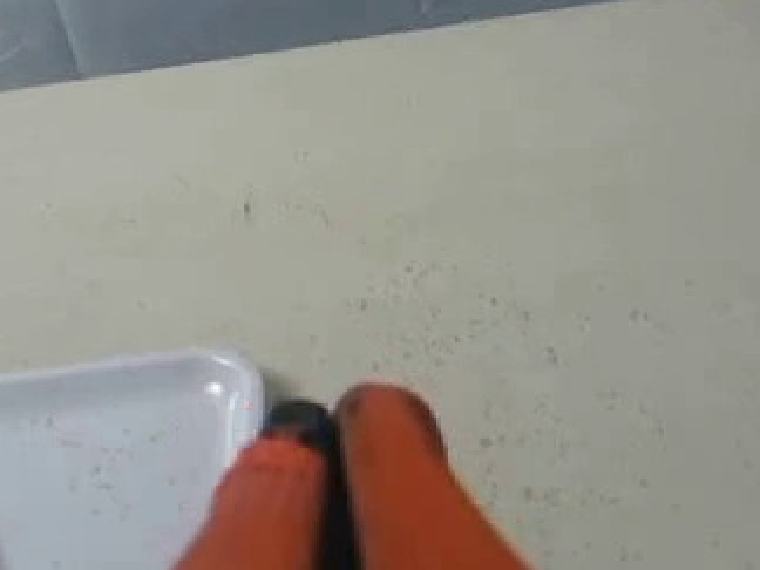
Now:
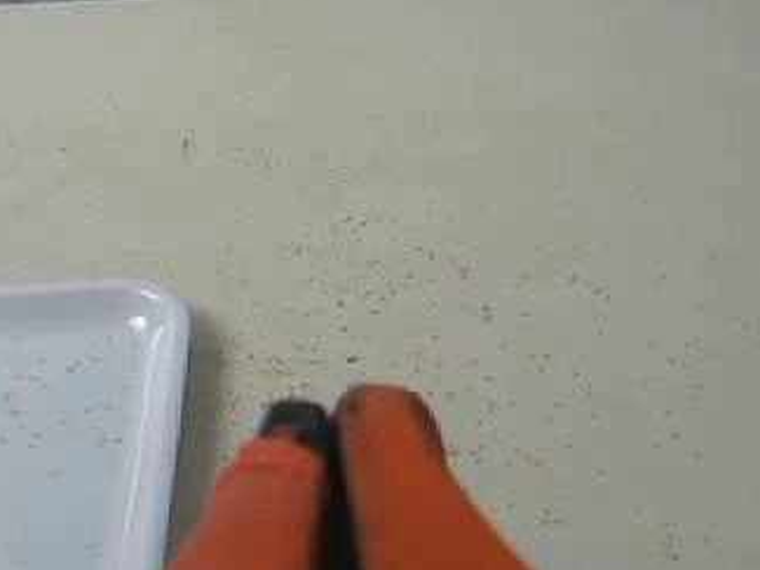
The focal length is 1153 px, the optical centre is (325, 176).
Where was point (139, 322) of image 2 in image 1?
[215, 389]
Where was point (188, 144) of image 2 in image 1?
[249, 207]
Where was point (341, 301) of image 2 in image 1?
[407, 353]
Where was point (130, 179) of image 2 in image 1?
[196, 246]
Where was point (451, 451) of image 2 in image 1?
[525, 496]
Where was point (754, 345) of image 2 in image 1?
out of view
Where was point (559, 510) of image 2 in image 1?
[635, 549]
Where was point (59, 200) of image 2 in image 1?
[131, 272]
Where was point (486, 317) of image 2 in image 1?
[550, 360]
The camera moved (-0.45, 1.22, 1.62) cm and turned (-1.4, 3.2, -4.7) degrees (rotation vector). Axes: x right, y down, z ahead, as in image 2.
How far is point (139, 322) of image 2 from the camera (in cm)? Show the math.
Match in image 1: (215, 389)
Lens distortion: small
Without the rotation = (215, 389) rotated by (1.4, -3.2, 4.7) degrees = (134, 349)
Disparity in y = 349 - 322 = 27 px
Pixels from centre = 349 - 176 = 173 px
Depth = (focal length * move down - pixels from centre * move ahead) / disparity = (1153 * 1.22 - 173 * 1.62) / 27 = (1406.66 - 280.26) / 27 = 1126.4 / 27 = 41.7 cm
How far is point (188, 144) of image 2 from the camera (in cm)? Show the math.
Match in image 1: (249, 207)
Lens distortion: small
Without the rotation = (249, 207) rotated by (1.4, -3.2, 4.7) degrees = (183, 170)
Disparity in y = 170 - 144 = 26 px
Pixels from centre = 170 - 176 = -6 px
Depth = (focal length * move down - pixels from centre * move ahead) / disparity = (1153 * 1.22 - (-6) * 1.62) / 26 = (1406.66 - (-9.72)) / 26 = 1416.38 / 26 = 54.5 cm
